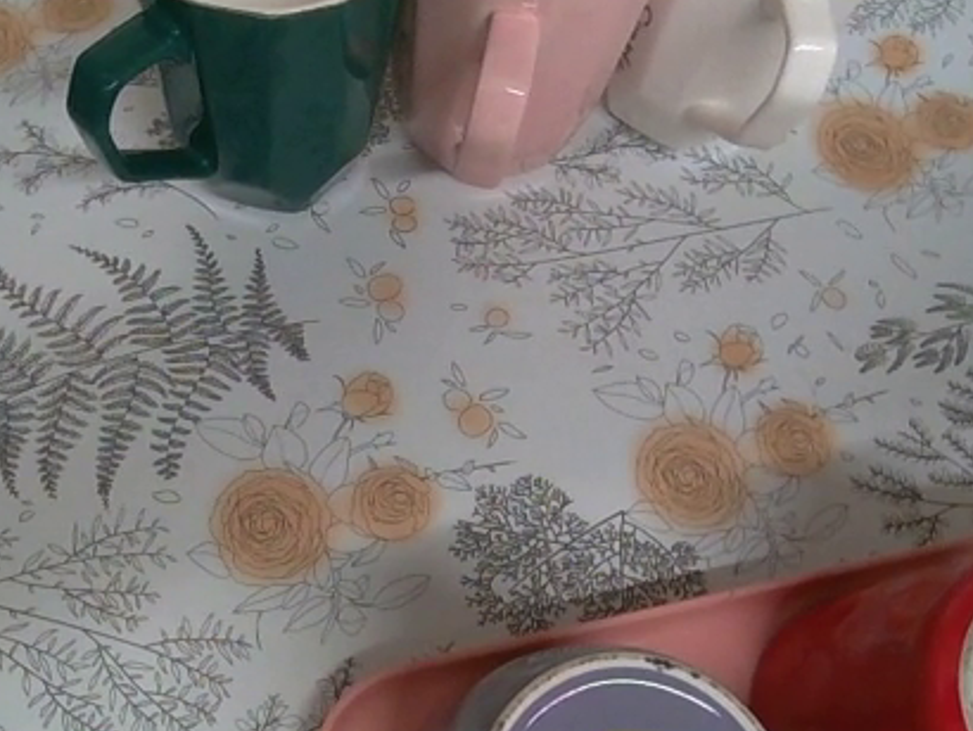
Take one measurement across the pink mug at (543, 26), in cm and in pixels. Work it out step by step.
Real size: about 7.0 cm
Edges: (409, 22), (631, 30)
Size in the image = sqrt((631 - 409)^2 + (30 - 22)^2) = 222 px
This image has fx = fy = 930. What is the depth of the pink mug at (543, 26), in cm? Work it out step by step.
Depth = focal length * real size / size in the image = 930 * 7.0 / 222 = 29.3 cm
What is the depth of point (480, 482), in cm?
31.9
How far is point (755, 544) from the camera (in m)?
0.32
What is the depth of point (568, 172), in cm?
36.8
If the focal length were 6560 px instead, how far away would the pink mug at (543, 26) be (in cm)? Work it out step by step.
Depth = focal length * real size / size in the image = 6560 * 7.0 / 222 = 206.8 cm
